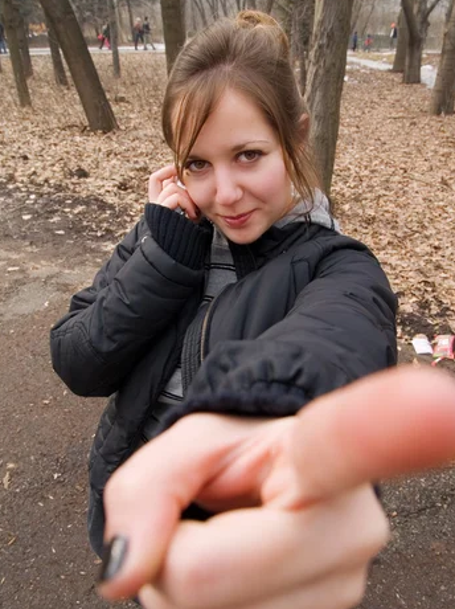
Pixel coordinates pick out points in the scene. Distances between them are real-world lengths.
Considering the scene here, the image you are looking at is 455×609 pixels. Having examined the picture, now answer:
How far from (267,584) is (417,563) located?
232cm

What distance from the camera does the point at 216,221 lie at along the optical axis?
1.45 metres

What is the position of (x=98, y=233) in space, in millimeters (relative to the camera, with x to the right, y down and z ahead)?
(-1555, -850, 6132)

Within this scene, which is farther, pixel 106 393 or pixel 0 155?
pixel 0 155

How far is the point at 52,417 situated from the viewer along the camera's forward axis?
3.32 metres

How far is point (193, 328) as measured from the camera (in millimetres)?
1378

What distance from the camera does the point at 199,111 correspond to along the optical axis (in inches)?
52.3

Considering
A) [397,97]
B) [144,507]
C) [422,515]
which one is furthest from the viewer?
[397,97]

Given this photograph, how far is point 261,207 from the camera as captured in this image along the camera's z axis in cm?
138

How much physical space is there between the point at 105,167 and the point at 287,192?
7.85 meters

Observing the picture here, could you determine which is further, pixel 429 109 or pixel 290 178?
pixel 429 109

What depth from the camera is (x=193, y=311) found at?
1.47 metres

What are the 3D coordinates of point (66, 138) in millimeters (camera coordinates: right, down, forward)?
(-3311, -3416, 10571)

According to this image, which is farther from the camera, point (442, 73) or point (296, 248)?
point (442, 73)

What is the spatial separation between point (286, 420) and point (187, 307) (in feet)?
2.84

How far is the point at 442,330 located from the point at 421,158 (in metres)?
6.44

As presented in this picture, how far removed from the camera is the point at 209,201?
1417 mm

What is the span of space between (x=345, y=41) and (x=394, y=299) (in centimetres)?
499

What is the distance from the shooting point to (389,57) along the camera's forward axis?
3368 cm

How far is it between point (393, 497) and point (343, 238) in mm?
1888

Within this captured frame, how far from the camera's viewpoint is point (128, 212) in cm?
671

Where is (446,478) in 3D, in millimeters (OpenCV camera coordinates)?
(1254, 996, 2793)

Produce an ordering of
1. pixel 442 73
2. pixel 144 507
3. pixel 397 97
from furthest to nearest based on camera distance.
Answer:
pixel 397 97 > pixel 442 73 > pixel 144 507
